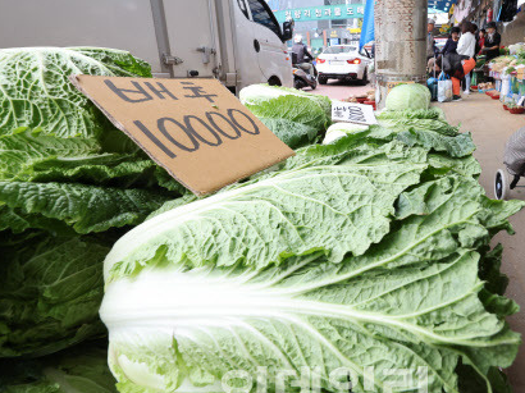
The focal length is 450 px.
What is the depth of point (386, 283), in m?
0.537
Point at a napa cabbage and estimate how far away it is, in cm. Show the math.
Location: (409, 97)
Edge pixels: (387, 100), (430, 94)
Size in the image = sqrt((430 - 387)^2 + (100 - 94)^2) = 43 px
True size: about 15.8 cm
Distance from the camera = focal length * true size / size in the image = 450 * 15.8 / 43 = 165.3 cm
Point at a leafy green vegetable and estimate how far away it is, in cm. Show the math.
Location: (282, 91)
Edge pixels: (241, 91), (331, 106)
Size in the image = sqrt((331 - 241)^2 + (106 - 91)^2) = 91 px
True size: about 25.2 cm
Distance from the camera = focal length * true size / size in the image = 450 * 25.2 / 91 = 124.6 cm
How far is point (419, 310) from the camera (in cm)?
51.7
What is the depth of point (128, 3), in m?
1.943
